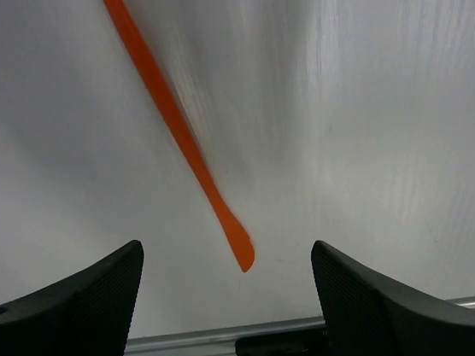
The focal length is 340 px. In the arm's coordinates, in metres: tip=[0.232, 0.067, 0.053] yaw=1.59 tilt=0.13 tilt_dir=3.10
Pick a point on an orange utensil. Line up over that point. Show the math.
Orange utensil: at (137, 47)
Spot straight below the gripper: (226, 186)
Error right in the image ~ -0.034 m
Error up in the image ~ 0.073 m
Image right, in the arm's axes = (cos(yaw), sin(yaw)) = (cos(1.59), sin(1.59)) = (-0.019, 1.000)
Image up, in the arm's axes = (-sin(yaw), cos(yaw)) = (-1.000, -0.019)
Move = error right * image right + error up * image up = -0.034 * (-0.019, 1.000) + 0.073 * (-1.000, -0.019) = (-0.072, -0.035) m
Target = tip + move = (0.232, 0.067) + (-0.072, -0.035) = (0.160, 0.032) m
Length of the move = sqrt((-0.072)**2 + (-0.035)**2) = 0.080 m
Lined up before the move (within 0.02 m)? 0.080 >= 0.02, so no
